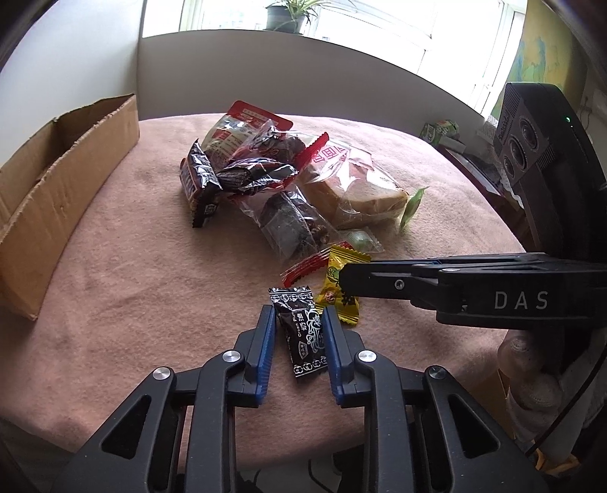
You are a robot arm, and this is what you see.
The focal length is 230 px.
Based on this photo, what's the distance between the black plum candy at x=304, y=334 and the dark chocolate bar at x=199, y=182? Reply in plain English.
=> That's roughly 118 millimeters.
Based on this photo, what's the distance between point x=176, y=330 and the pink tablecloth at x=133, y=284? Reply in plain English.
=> That's roughly 43 millimeters.
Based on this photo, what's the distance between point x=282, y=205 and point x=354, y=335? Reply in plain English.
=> That's roughly 93 millimeters.
